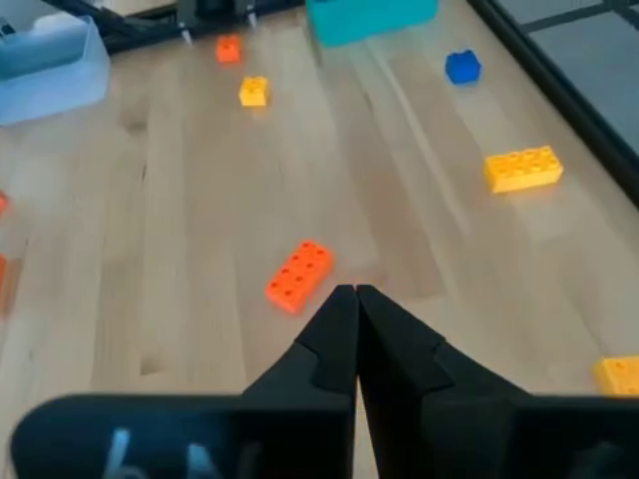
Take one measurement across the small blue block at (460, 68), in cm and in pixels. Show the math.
Physical size ≈ 4.0 cm
Edges: (446, 72), (479, 64)
Apparent size = √((479 - 446)² + (72 - 64)²) = 34 px
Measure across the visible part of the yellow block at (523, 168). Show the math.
Physical size ≈ 3.6 cm
Edges: (520, 152), (527, 187)
Apparent size = √((527 - 520)² + (187 - 152)²) = 36 px
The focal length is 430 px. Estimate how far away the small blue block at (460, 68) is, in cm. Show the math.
Distance = focal length × physical size / apparent size = 430 × 4.0 / 34 = 50.6 cm
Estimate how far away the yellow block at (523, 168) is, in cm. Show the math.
Distance = focal length × physical size / apparent size = 430 × 3.6 / 36 = 43.0 cm
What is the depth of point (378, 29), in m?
0.593
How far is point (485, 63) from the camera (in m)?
0.548
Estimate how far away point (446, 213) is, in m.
0.431
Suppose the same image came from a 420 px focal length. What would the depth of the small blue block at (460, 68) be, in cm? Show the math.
Distance = focal length × physical size / apparent size = 420 × 4.0 / 34 = 49.4 cm
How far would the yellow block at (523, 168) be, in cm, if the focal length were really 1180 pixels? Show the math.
Distance = focal length × physical size / apparent size = 1180 × 3.6 / 36 = 118.0 cm
